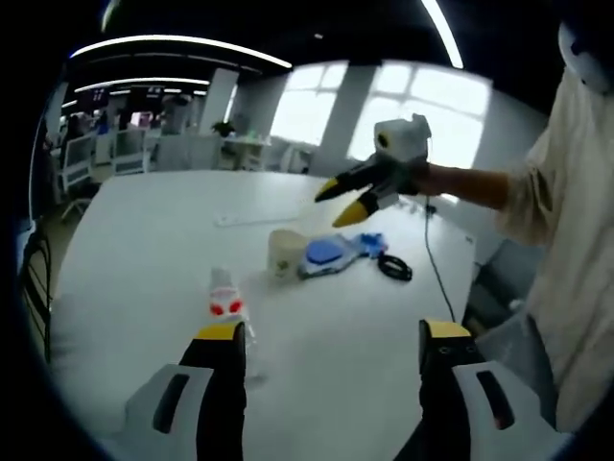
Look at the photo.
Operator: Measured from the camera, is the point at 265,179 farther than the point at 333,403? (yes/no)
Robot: yes
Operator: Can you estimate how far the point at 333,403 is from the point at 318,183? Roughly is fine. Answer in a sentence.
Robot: A string stretched from the point at 318,183 to the point at 333,403 would measure 1.2 m.
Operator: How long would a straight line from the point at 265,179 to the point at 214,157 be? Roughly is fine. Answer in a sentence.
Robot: The estimated distance from the point at 214,157 to the point at 265,179 is 0.5 m.
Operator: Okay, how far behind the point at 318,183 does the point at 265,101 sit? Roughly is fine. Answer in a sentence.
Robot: Taking the point at 318,183 as the reference, the point at 265,101 is farther away by 2.9 m.
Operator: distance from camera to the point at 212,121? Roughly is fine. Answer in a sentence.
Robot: In this image, the depth of the point at 212,121 is roughly 4.2 m.
